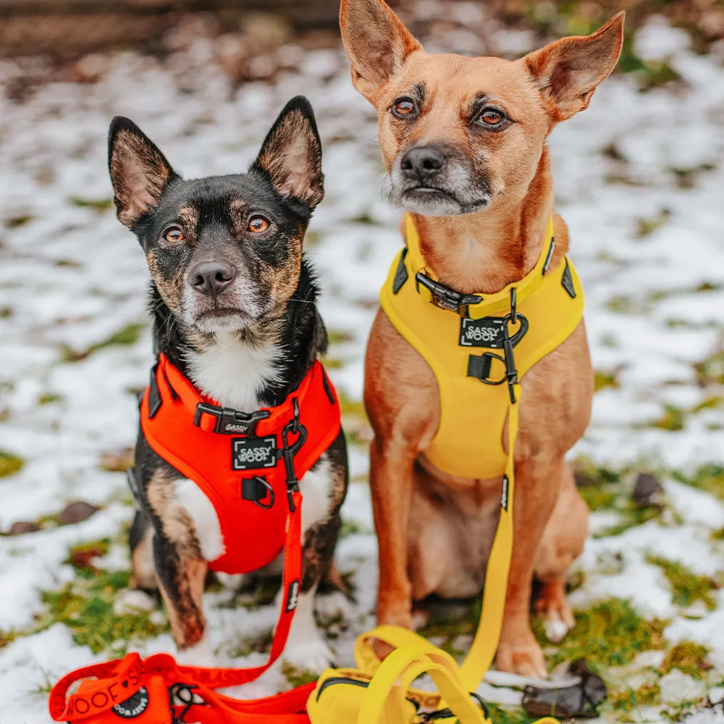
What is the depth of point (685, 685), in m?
2.852
